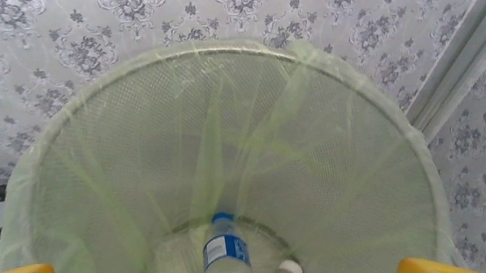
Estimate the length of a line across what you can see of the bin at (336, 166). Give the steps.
Real size ≈ 25.8 cm
Edge pixels: (7, 199), (446, 199)
Apparent size = 446 - 7 = 439 px
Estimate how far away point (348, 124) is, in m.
0.286
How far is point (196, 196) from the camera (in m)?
0.449
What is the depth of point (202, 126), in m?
0.360
